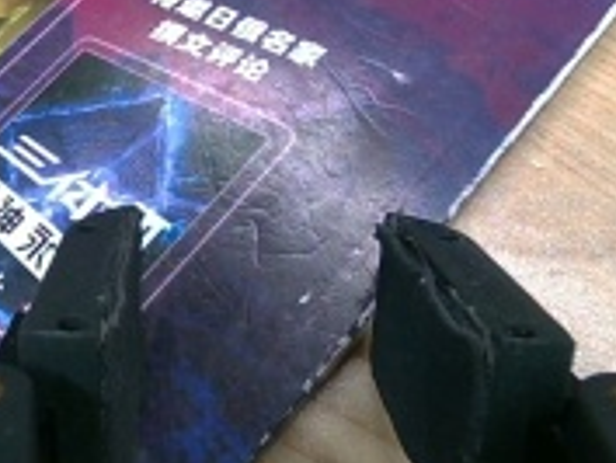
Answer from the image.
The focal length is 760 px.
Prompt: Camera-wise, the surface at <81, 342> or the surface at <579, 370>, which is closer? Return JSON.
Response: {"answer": "surface at <81, 342>"}

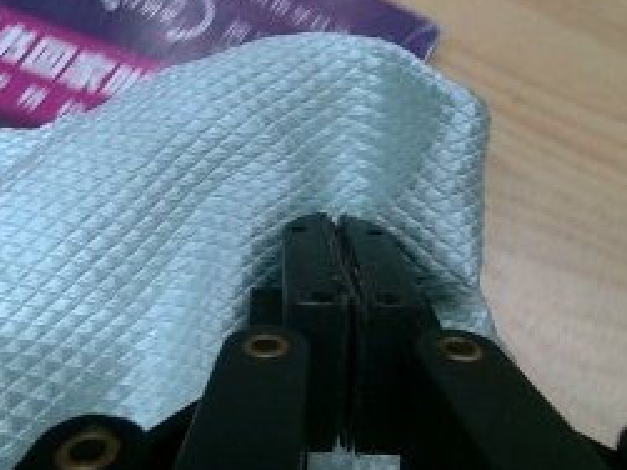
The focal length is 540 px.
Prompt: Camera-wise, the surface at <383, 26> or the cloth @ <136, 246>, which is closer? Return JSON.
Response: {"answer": "cloth @ <136, 246>"}

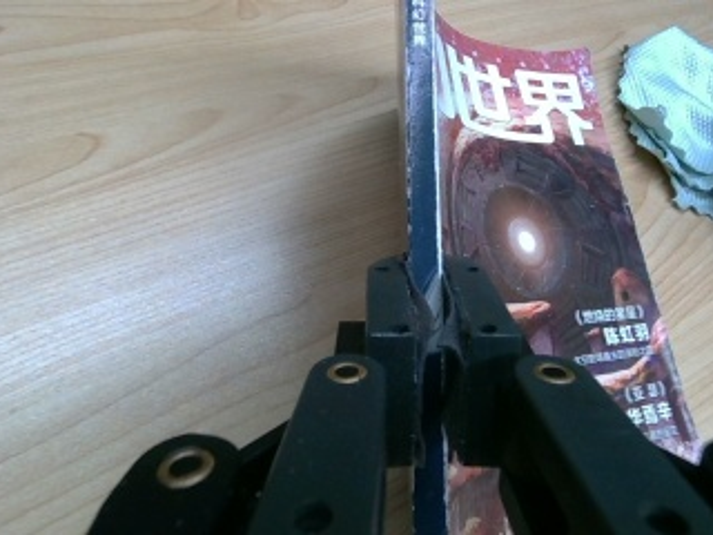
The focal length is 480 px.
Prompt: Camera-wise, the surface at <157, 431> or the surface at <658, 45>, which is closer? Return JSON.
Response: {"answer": "surface at <157, 431>"}

